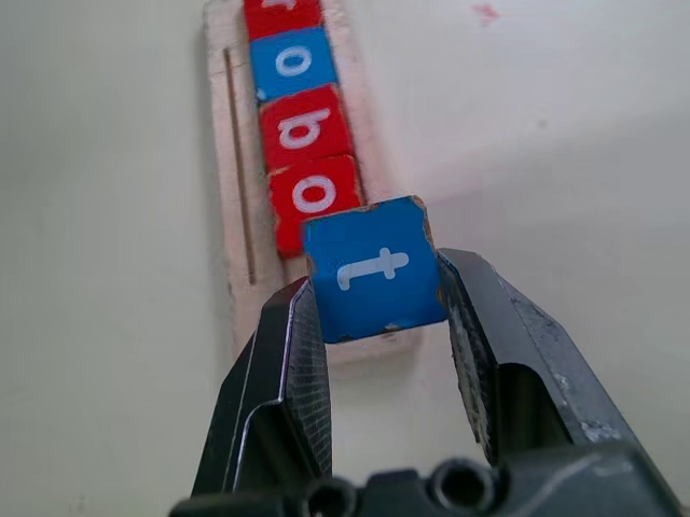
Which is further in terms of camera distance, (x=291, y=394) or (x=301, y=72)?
(x=301, y=72)

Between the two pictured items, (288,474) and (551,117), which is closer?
(288,474)

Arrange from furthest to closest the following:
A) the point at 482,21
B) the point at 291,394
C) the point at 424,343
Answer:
the point at 482,21 > the point at 424,343 > the point at 291,394

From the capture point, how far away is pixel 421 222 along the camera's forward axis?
101 mm

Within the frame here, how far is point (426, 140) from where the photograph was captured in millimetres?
160

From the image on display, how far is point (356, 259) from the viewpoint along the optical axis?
10.0 centimetres

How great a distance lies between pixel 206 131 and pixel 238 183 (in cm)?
2.9

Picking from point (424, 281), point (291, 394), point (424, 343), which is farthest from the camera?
point (424, 343)

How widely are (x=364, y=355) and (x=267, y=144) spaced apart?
8.2 cm

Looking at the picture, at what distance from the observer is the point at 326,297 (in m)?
0.099

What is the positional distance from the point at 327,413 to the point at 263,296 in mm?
61

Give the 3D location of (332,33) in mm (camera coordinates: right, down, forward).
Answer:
(-3, -93, 175)

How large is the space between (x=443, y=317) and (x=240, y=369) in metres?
0.048

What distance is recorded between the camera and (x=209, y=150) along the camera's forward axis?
162mm

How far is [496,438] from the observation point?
0.211ft

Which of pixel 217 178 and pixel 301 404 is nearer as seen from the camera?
pixel 301 404

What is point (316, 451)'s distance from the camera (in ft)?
0.230

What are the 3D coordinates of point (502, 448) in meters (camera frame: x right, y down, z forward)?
(0.025, 0.029, 0.064)

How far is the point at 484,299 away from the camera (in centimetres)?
7.2

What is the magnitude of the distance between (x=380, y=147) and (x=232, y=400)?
4.59 inches

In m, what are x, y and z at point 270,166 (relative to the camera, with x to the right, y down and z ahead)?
(-0.024, -0.032, 0.150)

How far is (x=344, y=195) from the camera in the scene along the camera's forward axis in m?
0.145

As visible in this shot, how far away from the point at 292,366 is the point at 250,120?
119mm
